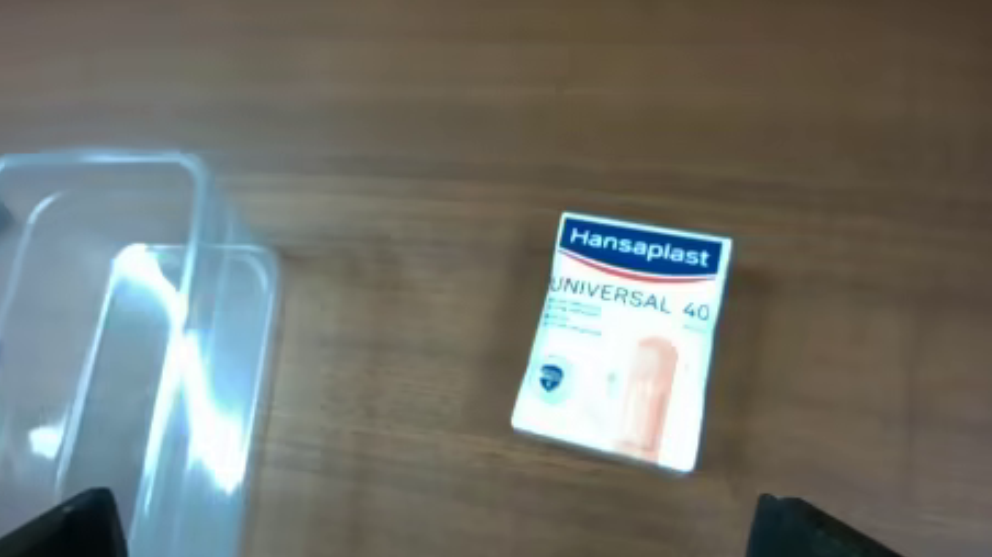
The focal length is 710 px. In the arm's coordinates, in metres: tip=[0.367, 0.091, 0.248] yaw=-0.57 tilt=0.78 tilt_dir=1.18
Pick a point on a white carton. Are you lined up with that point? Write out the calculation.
White carton: at (609, 400)
Spot straight below the gripper: (552, 515)
Error right in the picture: about 0.029 m
Error up in the picture: about 0.048 m
Picture right, in the arm's axes = (cos(yaw), sin(yaw)) = (cos(-0.57), sin(-0.57)) = (0.842, -0.540)
Picture up, in the arm's axes = (-sin(yaw), cos(yaw)) = (0.540, 0.842)
Move = error right * picture right + error up * picture up = 0.029 * (0.842, -0.540) + 0.048 * (0.540, 0.842) = (0.050, 0.025) m
Goal = tip + move = (0.367, 0.091) + (0.050, 0.025) = (0.417, 0.116) m
Length of the move = sqrt(0.050^2 + 0.025^2) = 0.056 m
Lined up (within 0.02 m)? 0.056 >= 0.02, so no
